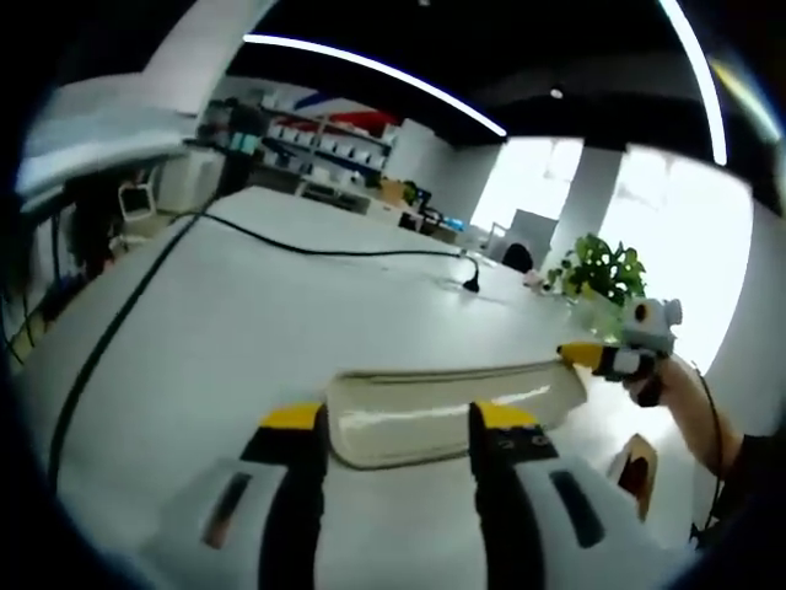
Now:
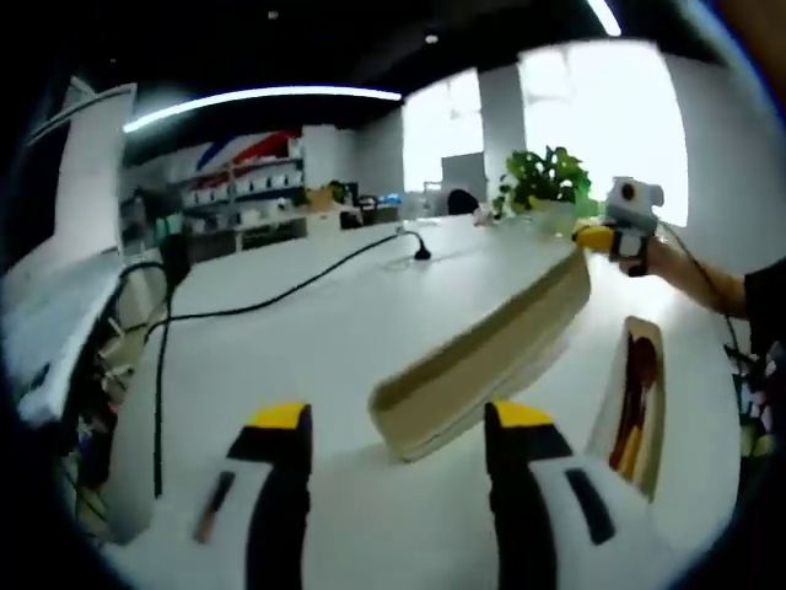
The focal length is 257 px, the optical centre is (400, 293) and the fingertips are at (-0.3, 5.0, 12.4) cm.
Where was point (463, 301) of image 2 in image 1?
[481, 347]
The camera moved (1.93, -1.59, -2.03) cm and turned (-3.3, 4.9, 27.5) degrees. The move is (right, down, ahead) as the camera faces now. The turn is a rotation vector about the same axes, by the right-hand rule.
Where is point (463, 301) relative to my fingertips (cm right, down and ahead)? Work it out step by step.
Same point in image 1: (481, 347)
Lens distortion: too large to triangulate
Depth by eye ≈ 32.9 cm
Right of the camera ≈ 8.2 cm
Down from the camera ≈ 1.1 cm
Offset = (right, down, depth) - fingertips = (8.2, 1.1, 32.9) - (-0.3, 5.0, 12.4) = (8.5, -3.9, 20.5) cm
Between the fingers? no
